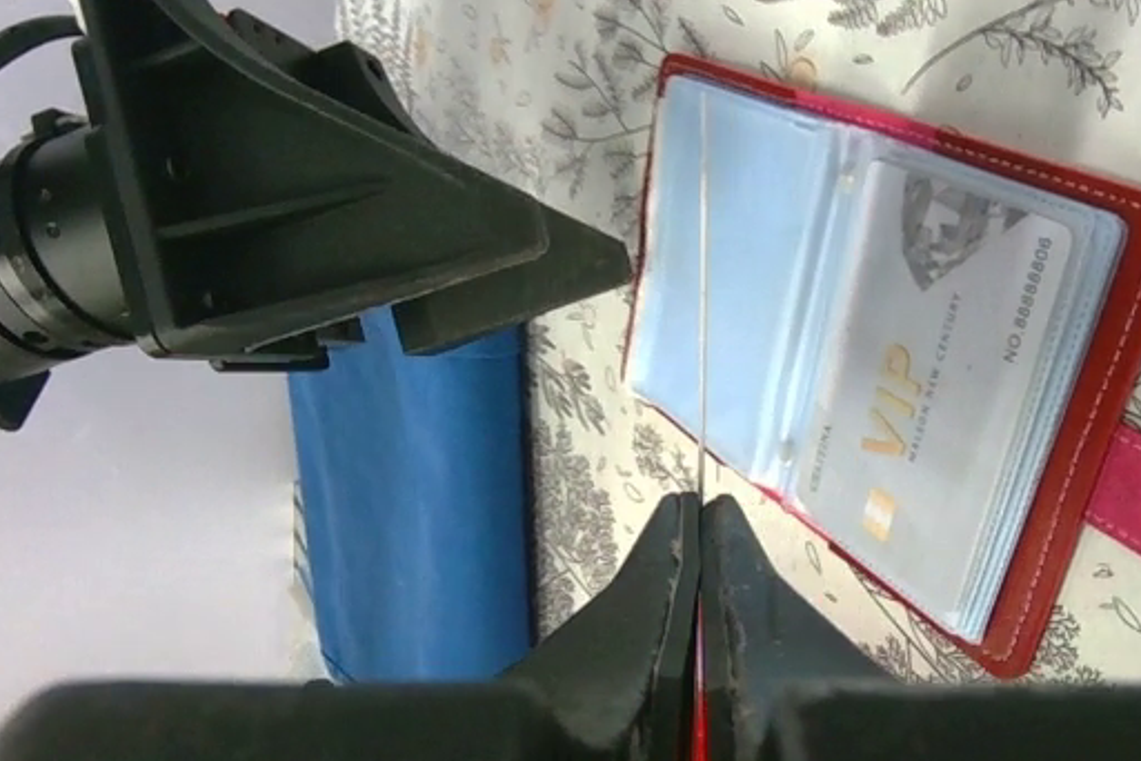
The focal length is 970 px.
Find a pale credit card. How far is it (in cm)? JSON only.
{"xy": [944, 337], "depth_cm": 19.9}
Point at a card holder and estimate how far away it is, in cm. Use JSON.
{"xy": [937, 279], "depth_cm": 19.9}
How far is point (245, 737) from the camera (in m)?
0.03
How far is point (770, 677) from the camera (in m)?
0.08
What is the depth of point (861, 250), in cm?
21.5
